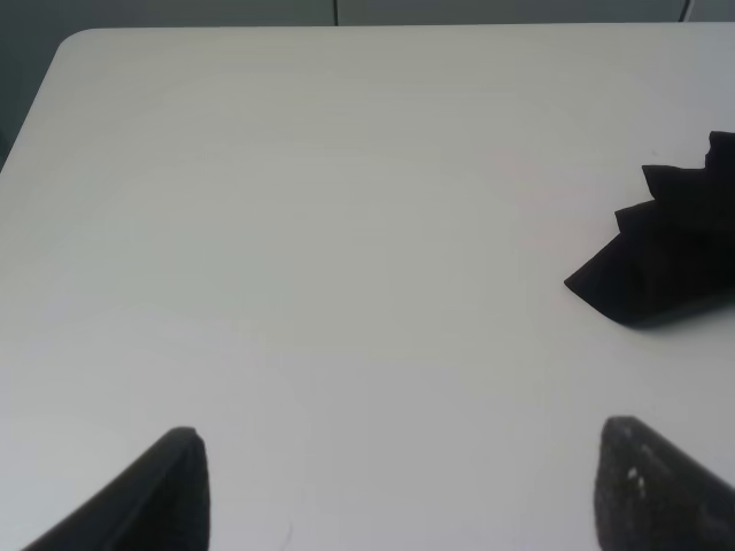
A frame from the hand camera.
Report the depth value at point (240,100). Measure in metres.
0.575 metres
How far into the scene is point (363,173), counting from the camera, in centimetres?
52.0 centimetres
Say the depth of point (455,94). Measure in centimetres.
57.9 centimetres
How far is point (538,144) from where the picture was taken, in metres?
0.541 metres
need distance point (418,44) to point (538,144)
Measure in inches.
6.3 inches
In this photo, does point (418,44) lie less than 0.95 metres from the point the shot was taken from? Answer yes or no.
Yes
